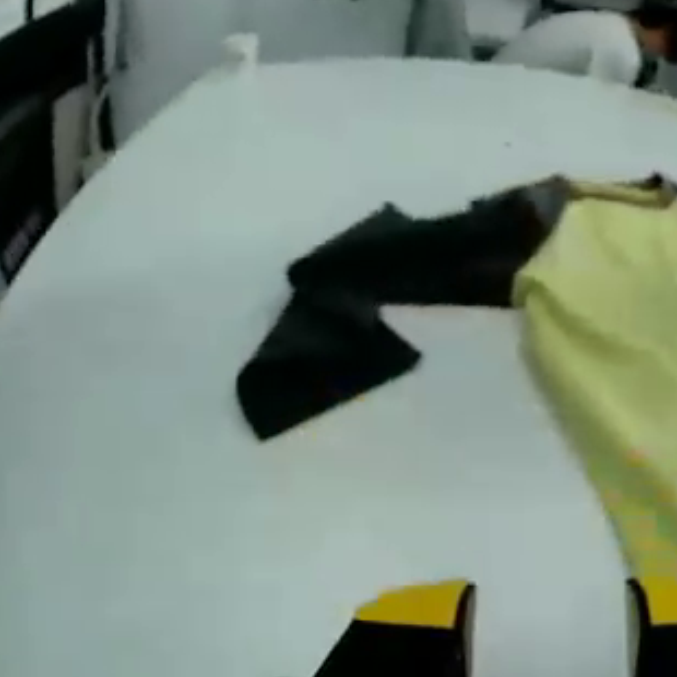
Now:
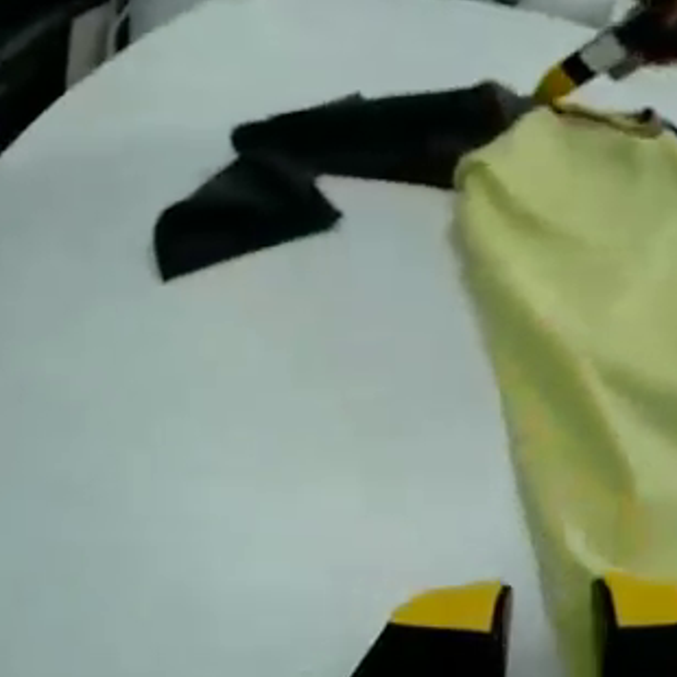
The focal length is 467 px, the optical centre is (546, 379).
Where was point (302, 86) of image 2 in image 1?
[324, 190]
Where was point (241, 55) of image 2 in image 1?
[247, 153]
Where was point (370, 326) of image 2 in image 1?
[480, 471]
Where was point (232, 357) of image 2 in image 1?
[359, 518]
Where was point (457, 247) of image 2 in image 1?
[535, 374]
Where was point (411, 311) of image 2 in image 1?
[512, 449]
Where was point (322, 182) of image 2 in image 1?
[386, 314]
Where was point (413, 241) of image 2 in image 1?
[492, 373]
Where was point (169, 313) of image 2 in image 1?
[276, 477]
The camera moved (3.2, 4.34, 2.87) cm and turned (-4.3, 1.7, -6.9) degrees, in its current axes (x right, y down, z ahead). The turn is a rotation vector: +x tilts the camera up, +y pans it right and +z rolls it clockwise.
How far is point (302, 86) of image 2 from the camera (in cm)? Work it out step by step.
In image 1: (324, 190)
Lens distortion: too large to triangulate
Depth by eye ≈ 32.7 cm
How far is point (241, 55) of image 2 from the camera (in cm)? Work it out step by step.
In image 1: (247, 153)
Lens distortion: too large to triangulate
Depth by eye ≈ 36.7 cm
